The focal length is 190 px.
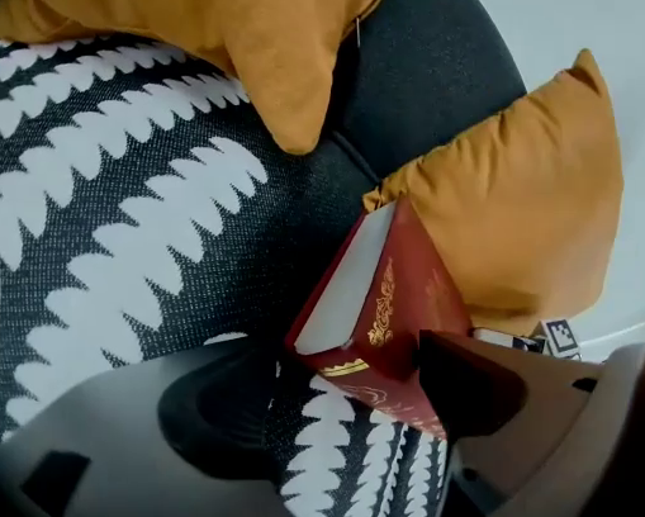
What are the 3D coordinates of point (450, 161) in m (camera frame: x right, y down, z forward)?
(0.127, -0.097, 0.151)

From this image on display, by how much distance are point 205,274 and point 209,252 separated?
0.011m

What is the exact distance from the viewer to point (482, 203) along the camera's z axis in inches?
5.93

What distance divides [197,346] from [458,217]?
0.241 meters

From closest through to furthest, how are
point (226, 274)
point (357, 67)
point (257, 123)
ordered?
point (226, 274), point (257, 123), point (357, 67)

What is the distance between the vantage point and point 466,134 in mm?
135

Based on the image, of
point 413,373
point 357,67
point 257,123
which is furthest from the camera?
point 357,67

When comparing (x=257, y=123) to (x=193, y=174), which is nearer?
(x=193, y=174)

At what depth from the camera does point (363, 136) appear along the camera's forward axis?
0.228m

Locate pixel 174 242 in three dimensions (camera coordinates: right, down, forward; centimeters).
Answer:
(-7.1, -0.6, 8.2)

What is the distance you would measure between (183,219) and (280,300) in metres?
0.071

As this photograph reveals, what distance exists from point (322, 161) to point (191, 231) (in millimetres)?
148

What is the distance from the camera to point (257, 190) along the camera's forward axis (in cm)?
12.5

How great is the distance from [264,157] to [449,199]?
18.0cm

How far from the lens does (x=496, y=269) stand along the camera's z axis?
0.611 ft

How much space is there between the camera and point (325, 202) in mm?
174

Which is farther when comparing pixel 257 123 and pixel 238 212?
pixel 257 123

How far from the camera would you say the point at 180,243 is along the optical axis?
8.4 centimetres

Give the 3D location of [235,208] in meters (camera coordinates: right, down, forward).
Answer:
(-0.053, -0.029, 0.110)

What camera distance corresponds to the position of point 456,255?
19.3cm

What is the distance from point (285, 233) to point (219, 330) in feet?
0.241

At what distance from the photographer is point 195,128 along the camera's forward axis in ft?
0.318
